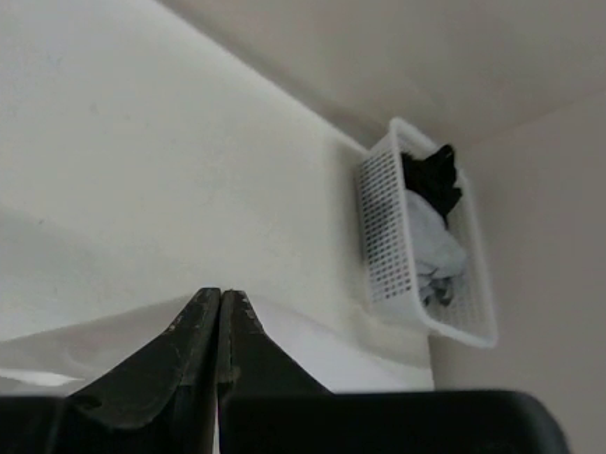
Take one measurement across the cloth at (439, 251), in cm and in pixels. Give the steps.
Real size ≈ 17.4 cm
Edges: (432, 207), (448, 305)
Size in pixels = sqrt((448 - 432)^2 + (305 - 207)^2) = 99 px
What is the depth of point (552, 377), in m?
0.823
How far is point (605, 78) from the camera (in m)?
0.850
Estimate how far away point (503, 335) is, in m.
0.894
